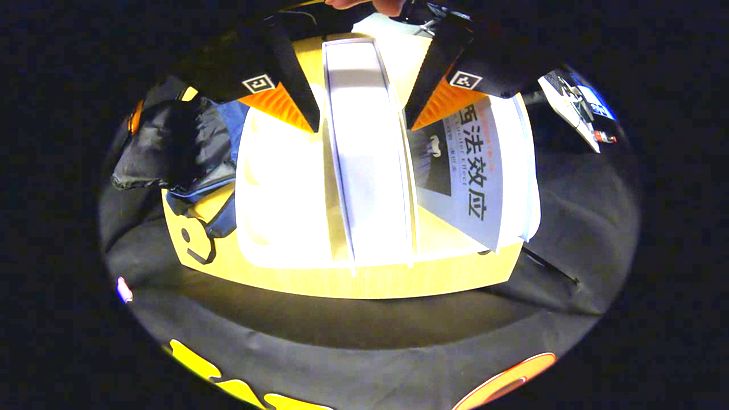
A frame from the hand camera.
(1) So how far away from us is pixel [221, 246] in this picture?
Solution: 36.4 centimetres.
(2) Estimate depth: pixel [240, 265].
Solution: 37.3 centimetres.
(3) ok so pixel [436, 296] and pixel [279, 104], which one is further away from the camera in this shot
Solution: Pixel [436, 296].
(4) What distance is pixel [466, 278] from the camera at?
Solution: 36.2 centimetres.
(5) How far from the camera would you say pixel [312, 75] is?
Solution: 27.7 centimetres.
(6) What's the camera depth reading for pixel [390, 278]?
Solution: 36.7 centimetres.
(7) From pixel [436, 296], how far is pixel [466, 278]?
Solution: 9.2 centimetres.
